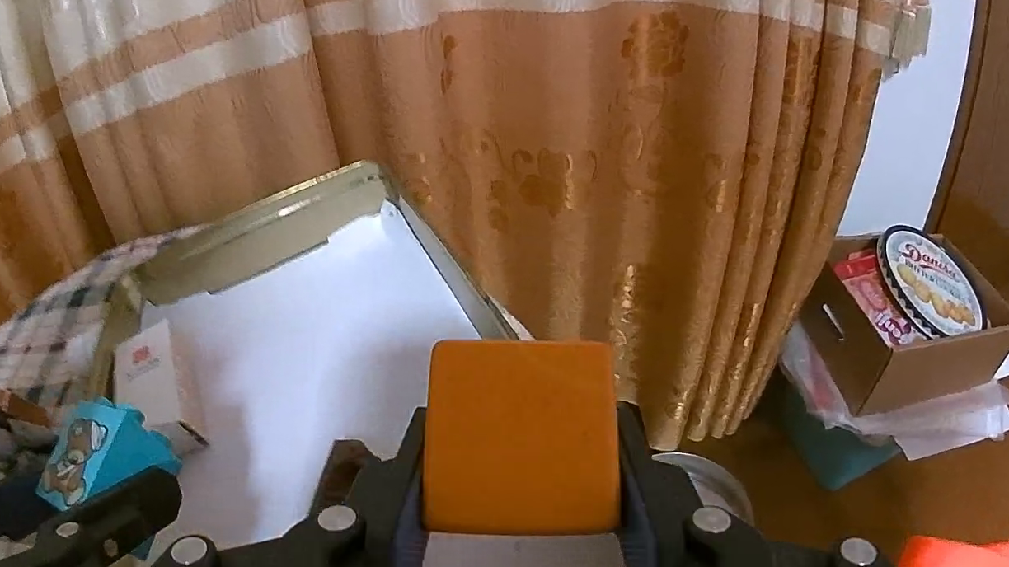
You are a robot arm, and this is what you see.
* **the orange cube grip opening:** 1.5 inches.
